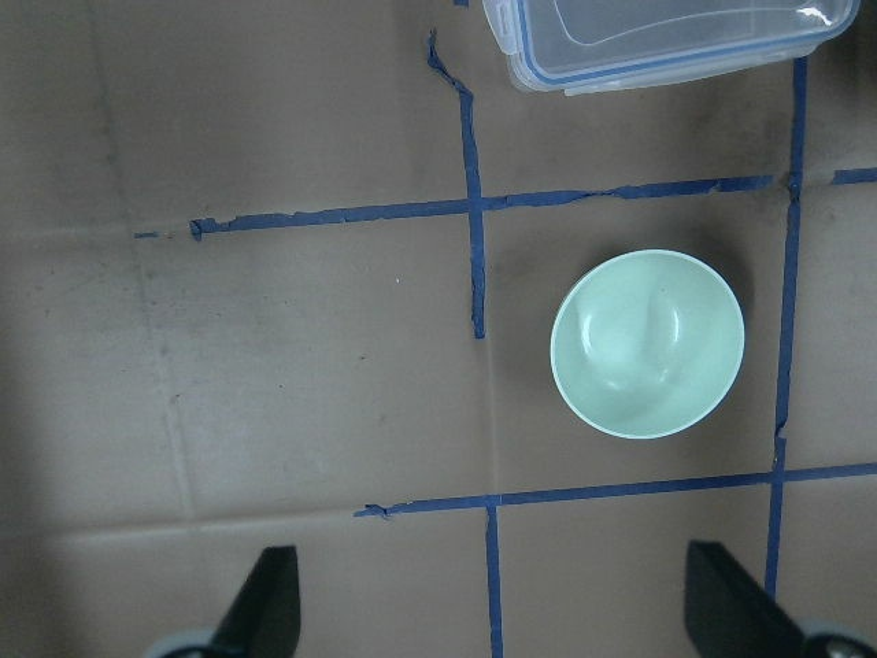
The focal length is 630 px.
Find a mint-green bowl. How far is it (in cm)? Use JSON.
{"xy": [647, 335], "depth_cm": 49.0}
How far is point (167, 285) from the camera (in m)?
0.473
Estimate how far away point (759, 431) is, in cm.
51.5
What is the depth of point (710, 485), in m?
0.526
